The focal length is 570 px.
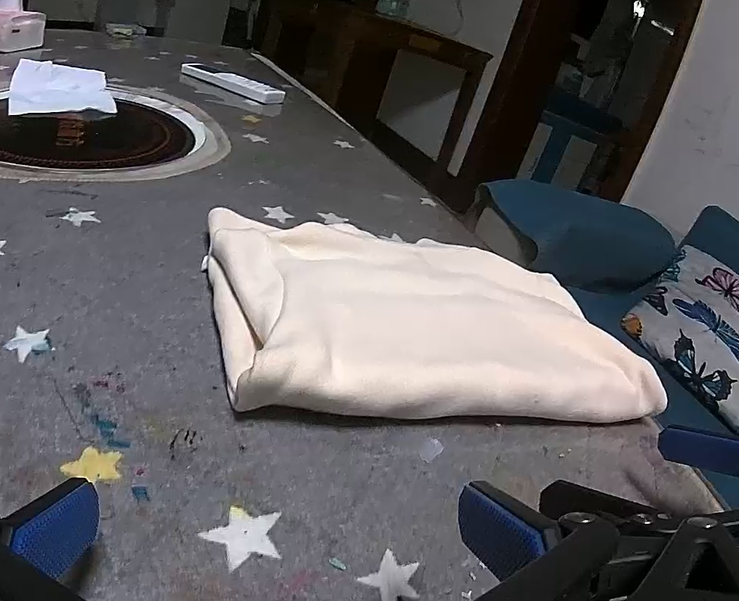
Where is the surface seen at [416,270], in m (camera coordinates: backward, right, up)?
(-0.356, 0.030, 0.019)

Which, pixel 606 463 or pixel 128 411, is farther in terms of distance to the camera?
pixel 606 463

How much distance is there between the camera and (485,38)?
2.47 m

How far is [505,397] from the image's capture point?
27.4 centimetres

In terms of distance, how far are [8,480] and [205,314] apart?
137mm

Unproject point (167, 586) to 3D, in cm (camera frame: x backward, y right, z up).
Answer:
(-15.3, -6.2, -9.0)

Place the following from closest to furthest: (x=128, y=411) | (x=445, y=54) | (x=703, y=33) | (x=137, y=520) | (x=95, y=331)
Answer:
(x=137, y=520) < (x=128, y=411) < (x=95, y=331) < (x=703, y=33) < (x=445, y=54)

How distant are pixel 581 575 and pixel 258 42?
4.85m

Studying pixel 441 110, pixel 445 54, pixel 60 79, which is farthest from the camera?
pixel 441 110

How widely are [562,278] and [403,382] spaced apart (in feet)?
3.81

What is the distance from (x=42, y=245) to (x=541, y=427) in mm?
299

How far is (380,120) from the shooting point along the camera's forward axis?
320.9 cm

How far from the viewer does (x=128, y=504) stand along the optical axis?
172mm

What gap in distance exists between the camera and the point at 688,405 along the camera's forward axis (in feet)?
3.65

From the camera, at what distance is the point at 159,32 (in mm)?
4040

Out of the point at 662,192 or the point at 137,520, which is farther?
the point at 662,192

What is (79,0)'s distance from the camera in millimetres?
3788

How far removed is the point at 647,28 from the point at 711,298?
294.3 cm

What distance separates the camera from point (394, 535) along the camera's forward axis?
0.20 m

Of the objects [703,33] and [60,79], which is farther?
[703,33]

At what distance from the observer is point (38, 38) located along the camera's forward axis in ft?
2.22

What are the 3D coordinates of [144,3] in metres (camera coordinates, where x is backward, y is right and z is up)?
(-4.023, -1.787, 2.581)

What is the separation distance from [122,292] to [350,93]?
335.1 cm
